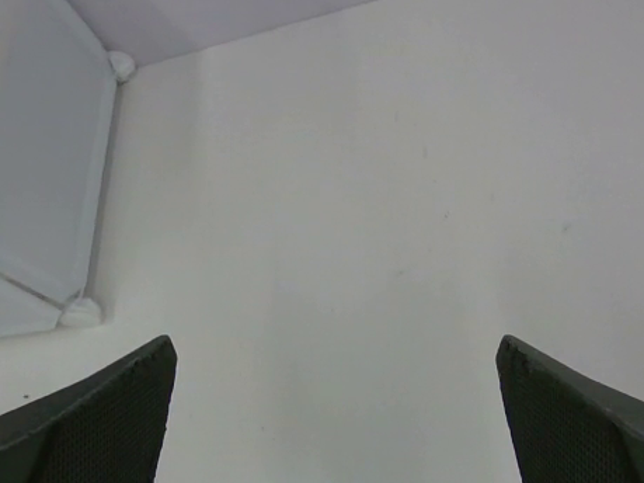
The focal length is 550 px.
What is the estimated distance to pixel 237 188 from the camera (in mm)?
536

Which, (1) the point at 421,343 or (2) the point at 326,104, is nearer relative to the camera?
(1) the point at 421,343

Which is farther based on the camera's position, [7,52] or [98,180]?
[98,180]

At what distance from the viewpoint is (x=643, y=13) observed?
1.633 feet

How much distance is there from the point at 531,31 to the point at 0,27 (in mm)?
467

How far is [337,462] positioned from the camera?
39.3cm

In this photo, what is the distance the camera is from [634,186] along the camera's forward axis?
1.399 ft

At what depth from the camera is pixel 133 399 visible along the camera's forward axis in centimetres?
12.0

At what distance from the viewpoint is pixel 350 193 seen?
49.7 centimetres

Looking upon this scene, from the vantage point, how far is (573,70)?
49.1 centimetres

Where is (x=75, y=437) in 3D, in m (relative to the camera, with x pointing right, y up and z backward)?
(-0.042, -0.034, -0.094)

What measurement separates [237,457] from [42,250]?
235 mm

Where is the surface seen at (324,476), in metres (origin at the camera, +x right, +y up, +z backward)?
(0.002, -0.172, -0.391)

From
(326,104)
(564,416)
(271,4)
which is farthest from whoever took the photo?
(271,4)

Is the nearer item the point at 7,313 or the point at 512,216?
the point at 512,216

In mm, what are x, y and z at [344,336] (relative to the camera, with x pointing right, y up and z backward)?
(18, -76, -437)

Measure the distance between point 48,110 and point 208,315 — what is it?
0.234 meters

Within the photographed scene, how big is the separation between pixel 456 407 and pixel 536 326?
0.085 m

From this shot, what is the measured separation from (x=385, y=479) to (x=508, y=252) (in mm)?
198

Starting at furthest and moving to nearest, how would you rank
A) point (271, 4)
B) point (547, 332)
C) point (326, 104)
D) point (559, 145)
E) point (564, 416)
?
point (271, 4)
point (326, 104)
point (559, 145)
point (547, 332)
point (564, 416)

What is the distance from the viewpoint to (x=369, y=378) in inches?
16.34

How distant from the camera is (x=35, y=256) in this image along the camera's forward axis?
45.3 cm

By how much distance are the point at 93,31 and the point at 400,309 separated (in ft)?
1.508
